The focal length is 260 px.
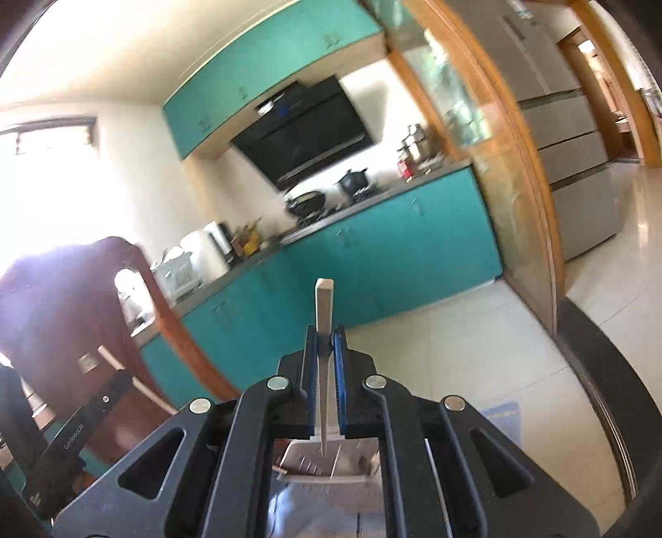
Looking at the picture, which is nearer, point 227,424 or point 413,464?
point 413,464

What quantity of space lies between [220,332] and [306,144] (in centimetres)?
142.0

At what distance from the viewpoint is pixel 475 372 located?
0.902 metres

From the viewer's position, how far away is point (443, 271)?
1.458 m

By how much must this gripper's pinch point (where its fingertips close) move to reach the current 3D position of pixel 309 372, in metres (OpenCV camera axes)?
(-0.008, 0.003, -0.037)

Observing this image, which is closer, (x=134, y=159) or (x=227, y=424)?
(x=227, y=424)

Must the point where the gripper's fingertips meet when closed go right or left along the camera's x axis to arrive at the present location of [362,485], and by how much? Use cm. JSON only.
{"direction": "right", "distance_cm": 4.1}

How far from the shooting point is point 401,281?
5.070 ft

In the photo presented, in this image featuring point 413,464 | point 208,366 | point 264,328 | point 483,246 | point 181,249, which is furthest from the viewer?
point 483,246

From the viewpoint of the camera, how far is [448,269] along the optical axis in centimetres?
144.6

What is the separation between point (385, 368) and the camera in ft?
4.056

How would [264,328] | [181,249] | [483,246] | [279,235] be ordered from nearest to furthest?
[181,249], [264,328], [483,246], [279,235]

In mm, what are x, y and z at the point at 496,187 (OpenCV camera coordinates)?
(826, -401, 1004)

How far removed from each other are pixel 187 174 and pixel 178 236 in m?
0.609

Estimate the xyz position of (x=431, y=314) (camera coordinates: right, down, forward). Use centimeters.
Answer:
(64.8, 28.4, 148.6)

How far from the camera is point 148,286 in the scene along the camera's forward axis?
14.90 inches

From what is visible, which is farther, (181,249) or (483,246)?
(483,246)

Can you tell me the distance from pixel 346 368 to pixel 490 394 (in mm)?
1013

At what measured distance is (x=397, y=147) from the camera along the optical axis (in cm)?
172.9

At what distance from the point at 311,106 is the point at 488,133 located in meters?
1.155

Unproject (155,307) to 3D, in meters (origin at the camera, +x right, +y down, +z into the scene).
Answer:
(-0.304, 0.067, 0.372)

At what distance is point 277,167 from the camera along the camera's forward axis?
72.40 inches

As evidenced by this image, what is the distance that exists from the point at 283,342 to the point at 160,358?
722mm

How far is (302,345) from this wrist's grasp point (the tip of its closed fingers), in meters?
1.378

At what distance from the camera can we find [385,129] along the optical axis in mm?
1712

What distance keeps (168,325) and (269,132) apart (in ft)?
5.339

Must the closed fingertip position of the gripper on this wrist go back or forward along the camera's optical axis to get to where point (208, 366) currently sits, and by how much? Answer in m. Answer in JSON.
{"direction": "forward", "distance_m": 0.275}
